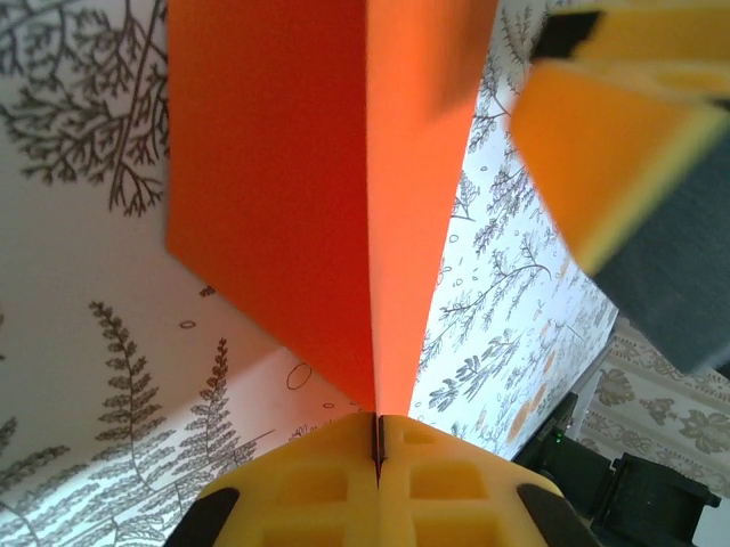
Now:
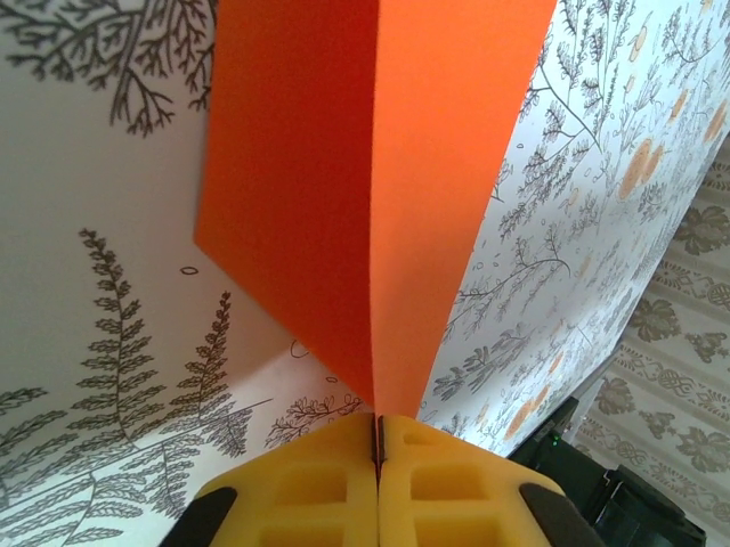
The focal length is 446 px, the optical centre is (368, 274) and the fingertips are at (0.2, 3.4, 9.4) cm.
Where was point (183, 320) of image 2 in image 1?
[185, 369]
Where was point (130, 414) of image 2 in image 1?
[144, 459]
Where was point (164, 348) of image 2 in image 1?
[171, 396]
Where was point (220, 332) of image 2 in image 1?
[220, 375]
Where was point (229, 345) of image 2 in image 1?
[229, 386]
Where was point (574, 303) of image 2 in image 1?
[559, 303]
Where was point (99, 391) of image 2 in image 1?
[115, 442]
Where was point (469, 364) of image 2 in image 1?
[461, 374]
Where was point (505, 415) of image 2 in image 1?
[505, 418]
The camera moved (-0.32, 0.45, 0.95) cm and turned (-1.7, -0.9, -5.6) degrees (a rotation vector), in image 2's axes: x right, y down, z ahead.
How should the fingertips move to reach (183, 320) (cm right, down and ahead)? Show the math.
Match in image 1: (185, 369)
Lens distortion: small
With the camera's turn undone = (185, 369) rotated by (1.7, 0.9, 5.6) degrees = (186, 337)
Shift in y = 337 - 320 = 17 px
Pixels from centre = 337 - 274 = 63 px
Depth = (focal length * move down - pixels from centre * move ahead) / shift = (446 * 0.45 - 63 * 0.95) / 17 = (200.7 - 59.85) / 17 = 140.85 / 17 = 8.3 cm
Right of the camera = (x - centre x) * depth / focal length = (183 - 368) * 8.3 / 446 = -3.4 cm
Down from the camera = (y - centre y) * depth / focal length = (320 - 274) * 8.3 / 446 = 0.9 cm
Offset = (right, down, depth) - fingertips = (-3.4, 0.9, 8.3) - (0.2, 3.4, 9.4) = (-3.6, -2.5, -1.1) cm
Is that point where the fingertips would close? no
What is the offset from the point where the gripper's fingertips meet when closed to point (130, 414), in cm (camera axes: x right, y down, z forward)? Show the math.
Match in image 1: (144, 459)
Lens distortion: small
With the camera's turn undone = (144, 459) rotated by (1.7, 0.9, 5.6) degrees = (139, 420)
Shift in x = 139 - 130 = 9 px, too small to triangulate
Estimated depth ≈ 8.3 cm
Right of the camera = (x - centre x) * depth / focal length = (130 - 368) * 8.3 / 446 = -4.4 cm
Down from the camera = (y - centre y) * depth / focal length = (414 - 274) * 8.3 / 446 = 2.6 cm
Offset = (right, down, depth) - fingertips = (-4.4, 2.6, 8.3) - (0.2, 3.4, 9.4) = (-4.6, -0.8, -1.1) cm
Is that point where the fingertips would close? maybe
